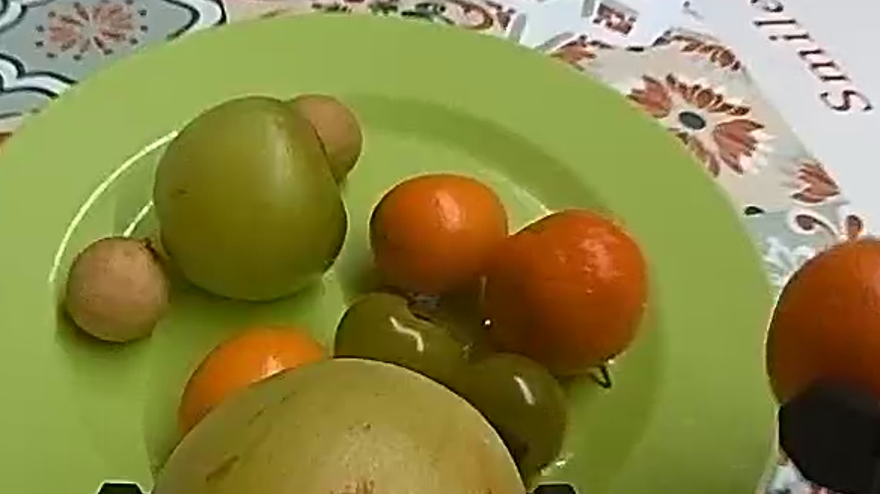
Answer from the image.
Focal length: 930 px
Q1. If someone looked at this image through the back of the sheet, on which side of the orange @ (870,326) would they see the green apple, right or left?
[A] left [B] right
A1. [B] right

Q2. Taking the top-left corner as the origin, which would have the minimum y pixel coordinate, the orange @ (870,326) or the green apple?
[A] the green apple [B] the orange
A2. [A] the green apple

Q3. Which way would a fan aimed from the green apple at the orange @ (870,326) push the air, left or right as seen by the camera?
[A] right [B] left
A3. [A] right

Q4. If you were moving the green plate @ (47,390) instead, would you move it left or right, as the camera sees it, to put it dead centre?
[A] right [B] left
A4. [A] right

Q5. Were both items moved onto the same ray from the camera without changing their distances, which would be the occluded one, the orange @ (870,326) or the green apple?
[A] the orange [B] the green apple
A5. [B] the green apple

